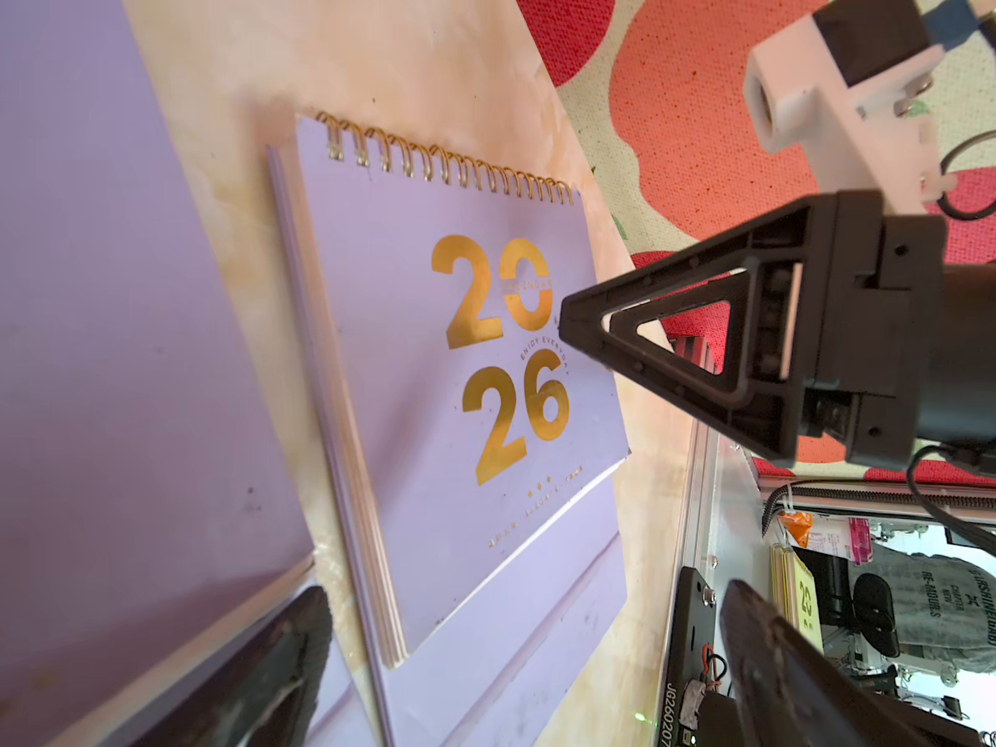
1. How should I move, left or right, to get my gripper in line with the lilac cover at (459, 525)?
left
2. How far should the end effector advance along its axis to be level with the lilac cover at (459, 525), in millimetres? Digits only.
38
